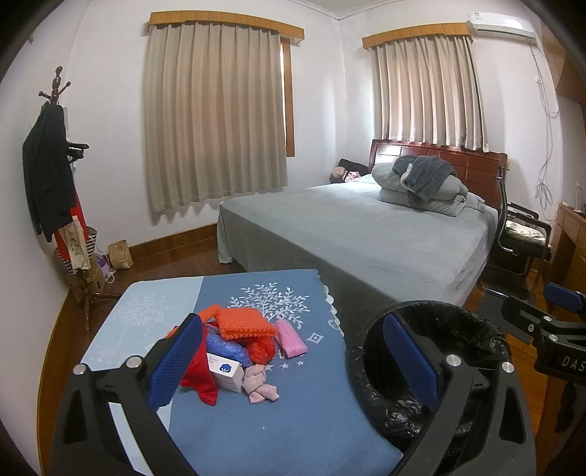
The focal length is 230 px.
Operator: Which one is deeper in the image, point (430,379) or point (355,117)?
Robot: I think point (355,117).
Operator: how far is point (222,186) from point (208,247) in real life
Use feet.
Robot: Around 2.1 ft, point to point.
Operator: Under 10 ft from the camera, point (445,149)?
Robot: Yes
Operator: Tell me the distance from the viewpoint to point (208,247). Use feet.
Robot: I'd say 7.1 ft.
Operator: How far back from the lens is point (222,186), in feet?
Robot: Depth: 7.1 ft.
Operator: What depth would a depth sensor at the camera report for point (433,116), in feet?
Robot: The depth is 5.9 ft.
Operator: Looking at this photo, what's the depth of point (150,239), in feet?
Robot: I'd estimate 6.4 ft.
